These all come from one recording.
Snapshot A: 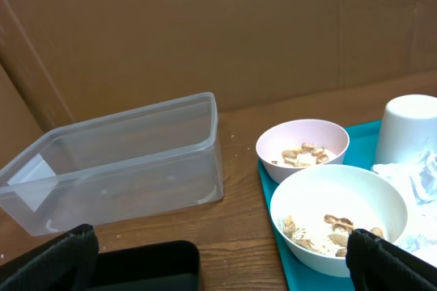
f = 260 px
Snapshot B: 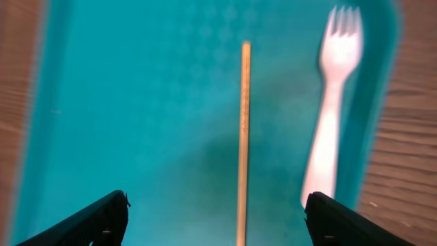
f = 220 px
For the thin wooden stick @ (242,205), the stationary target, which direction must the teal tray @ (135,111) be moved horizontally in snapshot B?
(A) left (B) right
(B) right
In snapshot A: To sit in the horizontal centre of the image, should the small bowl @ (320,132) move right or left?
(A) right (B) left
(B) left
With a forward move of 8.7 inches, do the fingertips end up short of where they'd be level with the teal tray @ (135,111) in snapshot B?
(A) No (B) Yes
(A) No
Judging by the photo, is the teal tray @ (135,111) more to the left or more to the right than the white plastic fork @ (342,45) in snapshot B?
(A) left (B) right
(A) left
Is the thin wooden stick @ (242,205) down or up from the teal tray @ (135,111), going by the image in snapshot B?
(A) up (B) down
(B) down
